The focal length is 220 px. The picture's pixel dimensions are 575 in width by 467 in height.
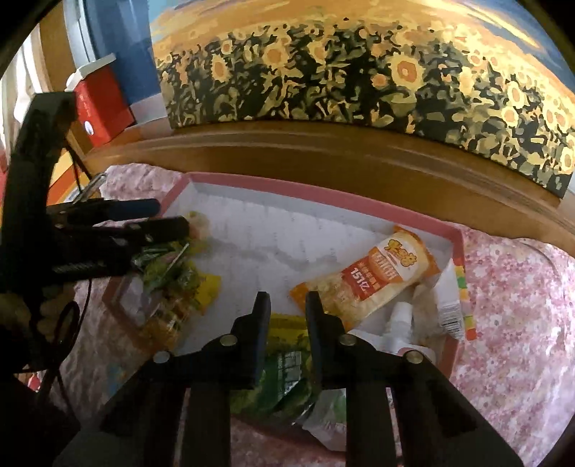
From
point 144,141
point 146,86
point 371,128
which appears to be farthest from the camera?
point 146,86

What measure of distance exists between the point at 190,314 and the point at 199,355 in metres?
0.097

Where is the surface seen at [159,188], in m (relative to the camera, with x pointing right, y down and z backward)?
(-0.173, -0.071, -0.254)

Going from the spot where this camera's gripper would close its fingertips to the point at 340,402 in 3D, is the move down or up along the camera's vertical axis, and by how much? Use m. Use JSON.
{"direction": "down", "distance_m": 0.049}

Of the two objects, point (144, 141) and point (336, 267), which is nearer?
point (336, 267)

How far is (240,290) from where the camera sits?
6.68 inches

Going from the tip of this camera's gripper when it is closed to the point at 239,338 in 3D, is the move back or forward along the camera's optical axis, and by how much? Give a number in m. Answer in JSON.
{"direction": "back", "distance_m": 0.052}

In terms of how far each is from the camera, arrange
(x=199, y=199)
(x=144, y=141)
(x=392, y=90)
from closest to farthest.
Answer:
1. (x=392, y=90)
2. (x=199, y=199)
3. (x=144, y=141)

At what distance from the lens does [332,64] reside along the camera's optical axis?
0.134 meters

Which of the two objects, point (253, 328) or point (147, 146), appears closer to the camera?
point (253, 328)

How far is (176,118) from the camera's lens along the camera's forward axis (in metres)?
0.226

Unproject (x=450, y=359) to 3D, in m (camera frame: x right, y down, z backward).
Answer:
(0.096, 0.070, -0.090)

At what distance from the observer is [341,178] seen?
175 millimetres

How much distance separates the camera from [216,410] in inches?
1.72

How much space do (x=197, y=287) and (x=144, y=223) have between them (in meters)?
0.066

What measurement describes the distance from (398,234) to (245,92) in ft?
0.619

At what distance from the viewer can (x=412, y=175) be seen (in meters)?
0.146

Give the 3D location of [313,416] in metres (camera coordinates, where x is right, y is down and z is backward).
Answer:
(0.013, 0.095, -0.091)

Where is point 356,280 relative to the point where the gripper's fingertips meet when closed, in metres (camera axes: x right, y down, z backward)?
(0.043, -0.010, -0.010)

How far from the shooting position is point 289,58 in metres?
0.141

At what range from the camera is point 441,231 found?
0.143 m

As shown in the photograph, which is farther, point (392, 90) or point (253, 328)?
point (392, 90)

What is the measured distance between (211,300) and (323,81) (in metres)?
0.203

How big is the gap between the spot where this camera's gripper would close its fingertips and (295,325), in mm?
17

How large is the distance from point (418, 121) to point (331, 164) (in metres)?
0.086

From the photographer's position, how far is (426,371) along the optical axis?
54 mm

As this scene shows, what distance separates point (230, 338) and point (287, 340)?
0.061m
